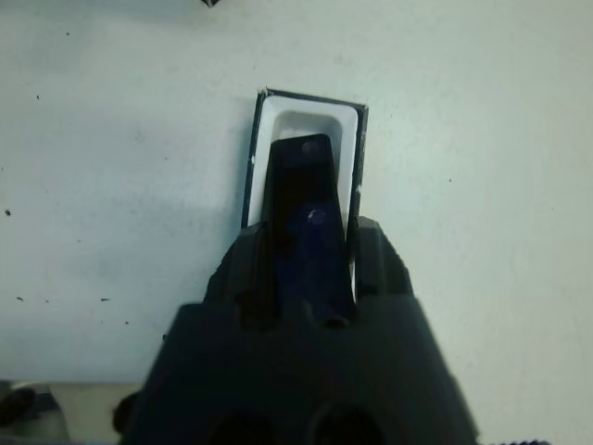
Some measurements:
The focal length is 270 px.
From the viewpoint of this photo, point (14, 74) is 0.125 m away.
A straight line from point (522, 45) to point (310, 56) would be 0.132 m long.
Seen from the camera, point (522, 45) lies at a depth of 0.163 m.
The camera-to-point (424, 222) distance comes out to 0.153 m.
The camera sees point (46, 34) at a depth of 0.127 m.
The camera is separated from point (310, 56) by 0.144 m.
